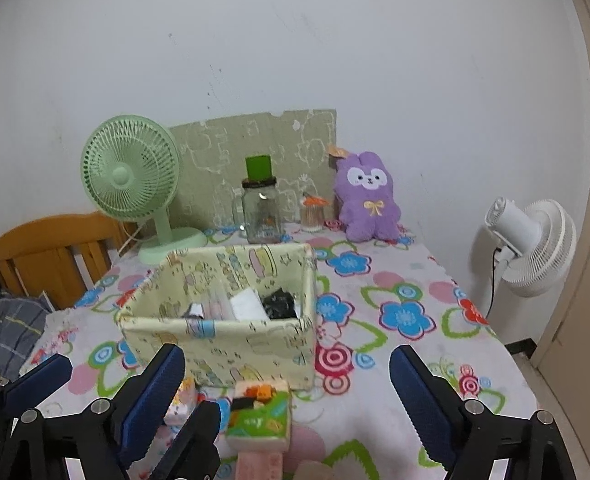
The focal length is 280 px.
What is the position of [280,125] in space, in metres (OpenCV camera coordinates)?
(-0.032, -0.276, 0.637)

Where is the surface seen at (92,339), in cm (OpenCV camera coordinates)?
(-31.6, 14.5, 33.5)

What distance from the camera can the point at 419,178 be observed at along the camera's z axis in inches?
27.13

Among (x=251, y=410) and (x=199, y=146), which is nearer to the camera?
(x=251, y=410)

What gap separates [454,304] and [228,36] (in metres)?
0.731

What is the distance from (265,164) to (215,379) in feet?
1.362

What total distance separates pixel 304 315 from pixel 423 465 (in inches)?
7.01

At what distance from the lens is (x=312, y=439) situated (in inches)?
8.14

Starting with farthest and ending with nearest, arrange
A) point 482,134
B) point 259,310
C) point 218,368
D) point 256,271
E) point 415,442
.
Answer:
1. point 482,134
2. point 256,271
3. point 259,310
4. point 218,368
5. point 415,442

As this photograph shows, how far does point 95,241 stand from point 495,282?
1.167m

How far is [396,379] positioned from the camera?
10.0 cm

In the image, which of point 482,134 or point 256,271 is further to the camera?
point 482,134

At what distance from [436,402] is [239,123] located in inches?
26.64

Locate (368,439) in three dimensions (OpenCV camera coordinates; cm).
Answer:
(6.8, 17.7, 20.0)

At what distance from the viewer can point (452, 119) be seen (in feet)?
2.045

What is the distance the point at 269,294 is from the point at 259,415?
18.8 cm

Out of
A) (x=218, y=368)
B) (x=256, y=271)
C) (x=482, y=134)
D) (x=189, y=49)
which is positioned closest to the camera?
(x=218, y=368)

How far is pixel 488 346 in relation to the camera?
282 mm

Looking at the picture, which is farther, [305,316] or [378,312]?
[378,312]

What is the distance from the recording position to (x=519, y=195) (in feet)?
2.296

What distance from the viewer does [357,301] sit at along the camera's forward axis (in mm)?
398

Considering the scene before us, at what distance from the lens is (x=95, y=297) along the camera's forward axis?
1.459 ft

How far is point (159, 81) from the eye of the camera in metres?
0.570
